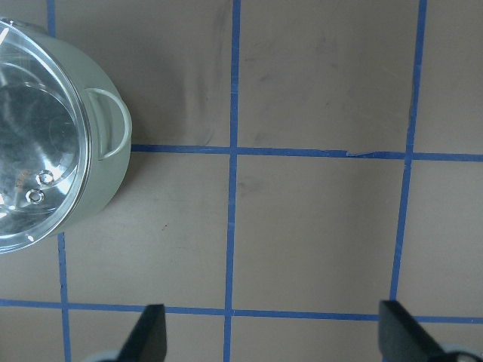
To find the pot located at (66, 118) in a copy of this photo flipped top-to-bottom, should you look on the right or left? Left
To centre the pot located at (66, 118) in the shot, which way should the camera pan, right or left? Left
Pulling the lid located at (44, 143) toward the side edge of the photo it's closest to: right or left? Left
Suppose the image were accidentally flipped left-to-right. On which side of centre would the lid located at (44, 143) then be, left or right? Right
